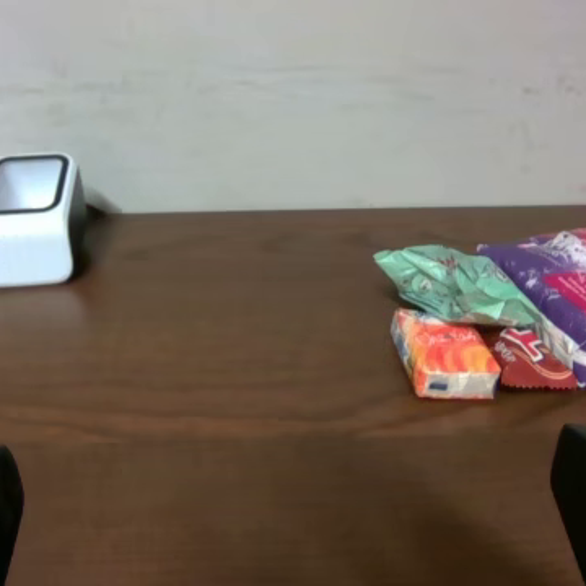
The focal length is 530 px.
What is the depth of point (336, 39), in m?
0.521
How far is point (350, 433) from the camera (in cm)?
32.3
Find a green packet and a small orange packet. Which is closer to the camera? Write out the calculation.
Green packet: pixel (453, 284), depth: about 37.2 cm
Small orange packet: pixel (450, 363), depth: about 33.6 cm
Depths: 33.6 < 37.2
Answer: small orange packet
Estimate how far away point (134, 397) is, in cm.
35.2
